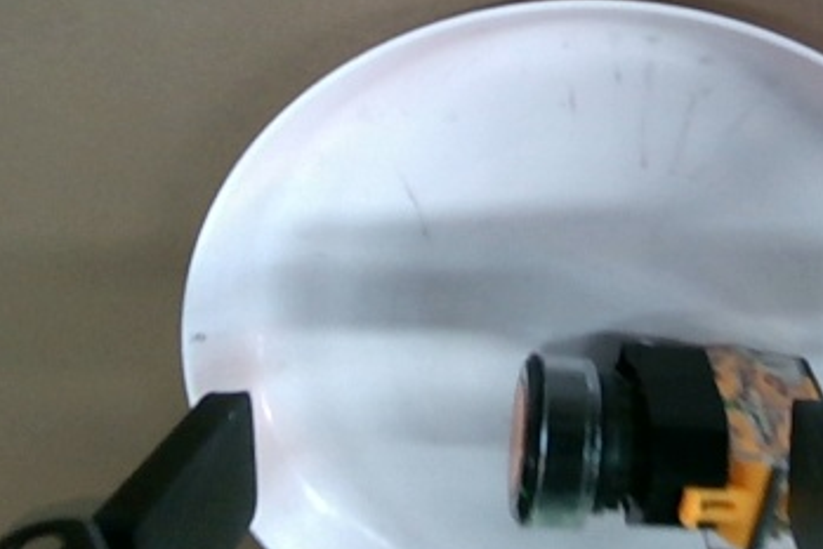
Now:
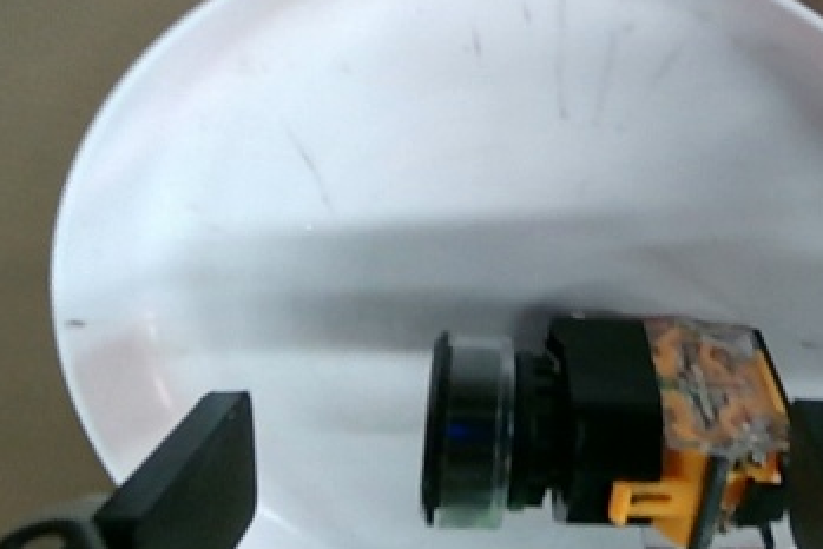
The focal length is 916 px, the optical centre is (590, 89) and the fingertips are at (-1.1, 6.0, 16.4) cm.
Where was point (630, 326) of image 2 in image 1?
[694, 353]
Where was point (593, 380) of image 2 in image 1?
[666, 399]
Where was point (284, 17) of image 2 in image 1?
[402, 75]
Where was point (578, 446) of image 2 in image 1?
[656, 457]
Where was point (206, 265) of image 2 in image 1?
[314, 288]
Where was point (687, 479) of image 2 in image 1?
[749, 488]
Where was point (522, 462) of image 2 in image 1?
[607, 471]
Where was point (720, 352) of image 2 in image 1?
[772, 378]
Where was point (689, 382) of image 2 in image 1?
[749, 404]
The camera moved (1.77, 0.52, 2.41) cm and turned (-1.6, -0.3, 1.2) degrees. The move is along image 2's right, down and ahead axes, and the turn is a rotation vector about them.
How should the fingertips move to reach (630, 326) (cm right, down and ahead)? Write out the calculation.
Same point in image 1: (694, 353)
Lens distortion: small
Corrected for the turn = (694, 353) rotated by (1.6, 0.3, -1.2) degrees = (703, 323)
Parallax in x = 703 − 630 = 73 px
Pixels from centre = 703 − 590 = 113 px
Depth = (focal length × move right − pixels from centre × move ahead) / parallax = (916 × 1.77 − 113 × 2.41) / 73 = (1621.32 − 272.33) / 73 = 1348.99 / 73 = 18.5 cm
Right of the camera = (x − centre x) × depth / focal length = (630 − 590) × 18.5 / 916 = 0.8 cm
Down from the camera = (y − centre y) × depth / focal length = (326 − 89) × 18.5 / 916 = 4.8 cm
From the fingertips = (right, down, depth) − fingertips = (0.8, 4.8, 18.5) − (-1.1, 6.0, 16.4) = (1.9, -1.2, 2.1) cm
Between the fingers? no
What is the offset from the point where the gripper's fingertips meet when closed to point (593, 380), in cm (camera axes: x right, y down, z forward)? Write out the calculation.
Same point in image 1: (666, 399)
Lens distortion: small
Corrected for the turn = (666, 399) rotated by (1.6, 0.3, -1.2) degrees = (676, 369)
Parallax in x = 676 − 593 = 83 px
Pixels from centre = 676 − 590 = 86 px
Depth = (focal length × move right − pixels from centre × move ahead) / parallax = (916 × 1.77 − 86 × 2.41) / 83 = (1621.32 − 207.26) / 83 = 1414.06 / 83 = 17.0 cm
Right of the camera = (x − centre x) × depth / focal length = (593 − 590) × 17.0 / 916 = 0.1 cm
Down from the camera = (y − centre y) × depth / focal length = (380 − 89) × 17.0 / 916 = 5.4 cm
From the fingertips = (right, down, depth) − fingertips = (0.1, 5.4, 17.0) − (-1.1, 6.0, 16.4) = (1.2, -0.6, 0.6) cm
Between the fingers? maybe
